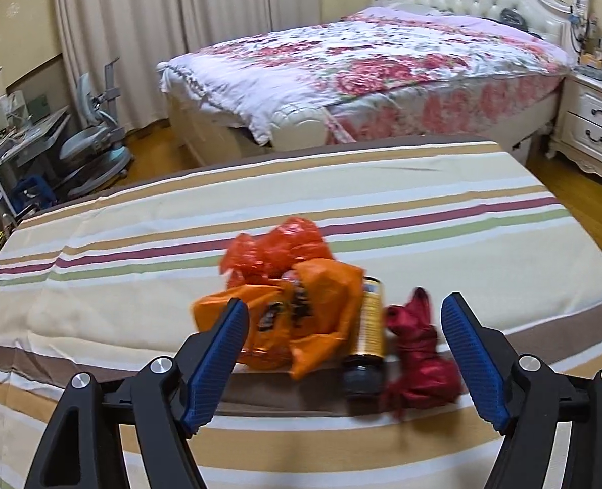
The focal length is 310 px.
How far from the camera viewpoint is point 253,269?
187 mm

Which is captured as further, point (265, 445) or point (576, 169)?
point (576, 169)

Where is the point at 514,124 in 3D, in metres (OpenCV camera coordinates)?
(0.805, -0.456, 0.910)

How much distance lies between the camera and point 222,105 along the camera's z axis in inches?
24.64

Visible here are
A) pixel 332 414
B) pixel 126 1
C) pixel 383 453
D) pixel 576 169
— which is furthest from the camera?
pixel 126 1

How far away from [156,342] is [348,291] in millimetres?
140

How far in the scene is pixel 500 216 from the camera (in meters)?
0.221

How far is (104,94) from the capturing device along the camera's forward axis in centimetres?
161.0

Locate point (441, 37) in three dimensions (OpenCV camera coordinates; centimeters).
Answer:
(61.4, -94.6, 107.5)

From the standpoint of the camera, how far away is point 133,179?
1824 millimetres

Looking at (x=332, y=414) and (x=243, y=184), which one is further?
(x=243, y=184)

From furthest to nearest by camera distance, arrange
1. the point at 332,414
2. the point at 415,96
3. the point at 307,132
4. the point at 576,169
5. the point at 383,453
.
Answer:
1. the point at 576,169
2. the point at 415,96
3. the point at 307,132
4. the point at 332,414
5. the point at 383,453

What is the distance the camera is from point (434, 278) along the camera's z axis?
195 mm

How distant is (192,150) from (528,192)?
1870 mm

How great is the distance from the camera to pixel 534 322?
5.94 inches

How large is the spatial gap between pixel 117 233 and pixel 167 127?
8.400ft

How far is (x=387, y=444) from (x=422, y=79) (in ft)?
2.301

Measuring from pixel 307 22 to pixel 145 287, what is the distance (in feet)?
10.376

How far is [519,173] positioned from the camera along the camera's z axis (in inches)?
10.29

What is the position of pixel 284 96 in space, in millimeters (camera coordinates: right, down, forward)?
(-34, -257, 500)

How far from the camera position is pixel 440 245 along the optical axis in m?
0.215

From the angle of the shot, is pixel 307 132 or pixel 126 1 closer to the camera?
pixel 307 132

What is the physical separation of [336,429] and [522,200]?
248 millimetres
